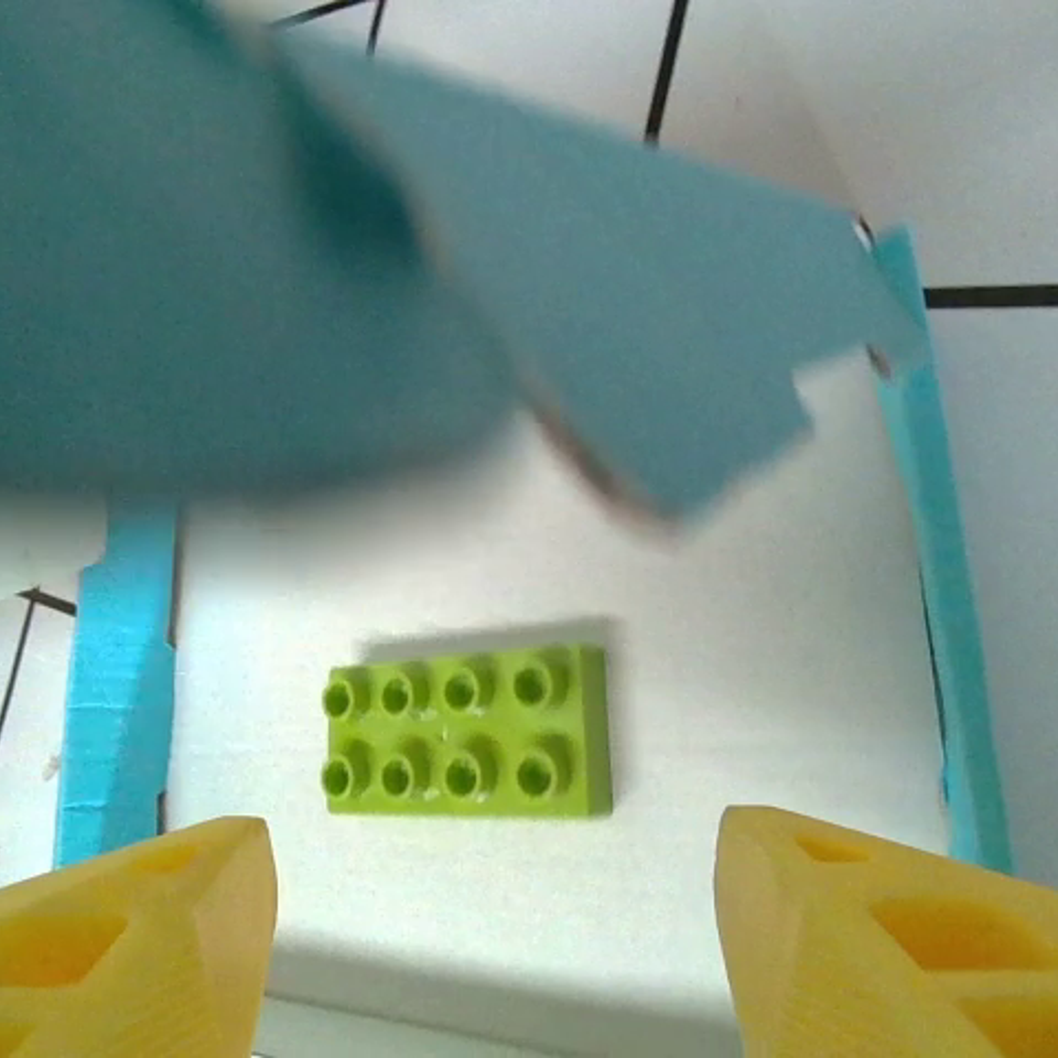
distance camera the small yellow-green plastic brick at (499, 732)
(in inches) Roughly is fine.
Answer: ~7 inches
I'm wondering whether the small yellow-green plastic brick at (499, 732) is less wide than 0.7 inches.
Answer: No
